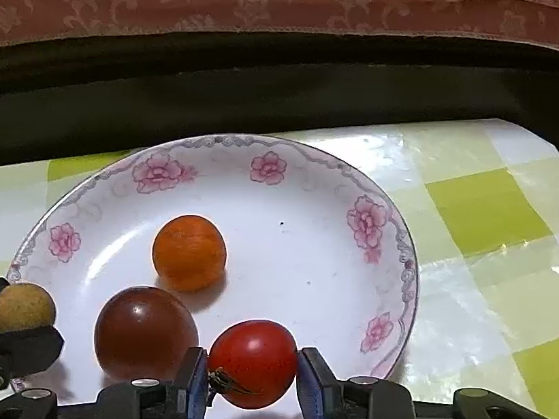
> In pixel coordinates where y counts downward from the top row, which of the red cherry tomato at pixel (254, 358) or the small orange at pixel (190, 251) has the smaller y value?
The small orange
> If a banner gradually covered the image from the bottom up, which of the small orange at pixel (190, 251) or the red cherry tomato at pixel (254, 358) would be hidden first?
The red cherry tomato
